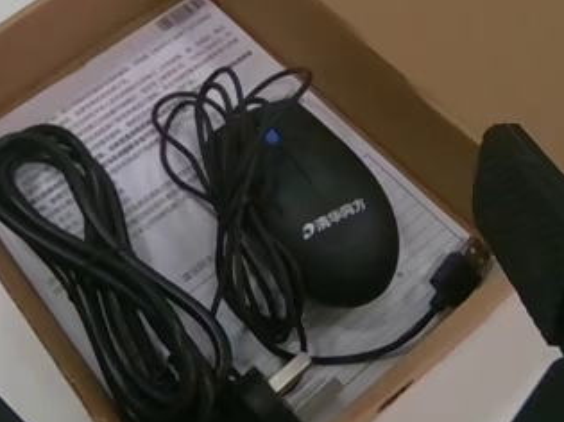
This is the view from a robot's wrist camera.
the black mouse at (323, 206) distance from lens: 32cm
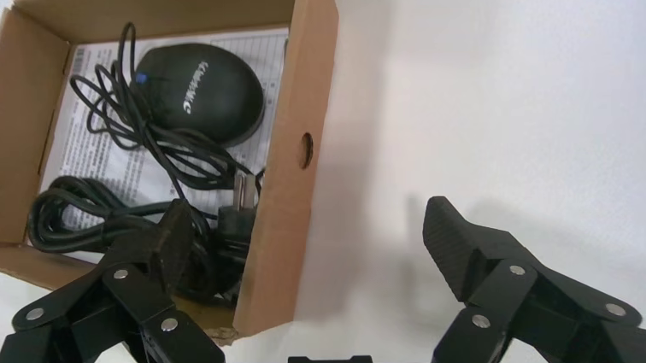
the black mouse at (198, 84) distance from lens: 20cm
